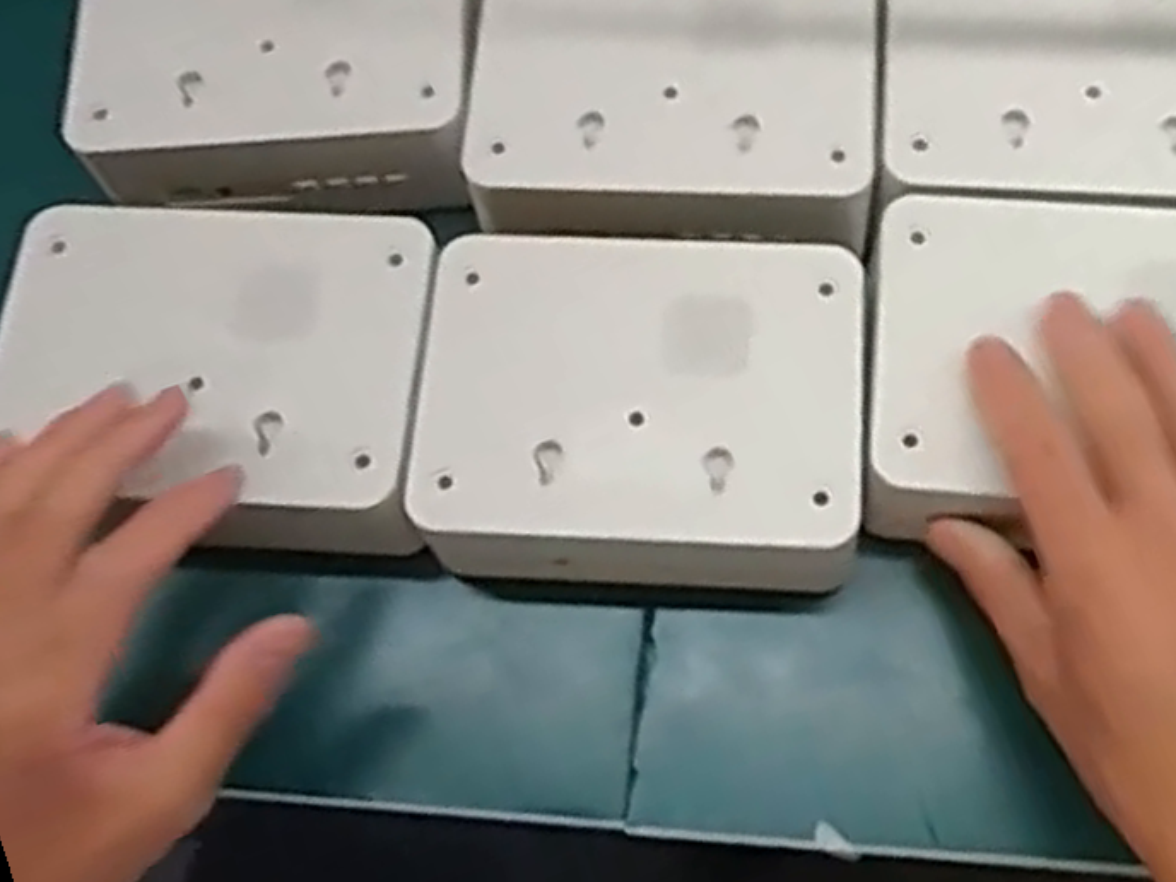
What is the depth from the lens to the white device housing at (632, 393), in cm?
42.3
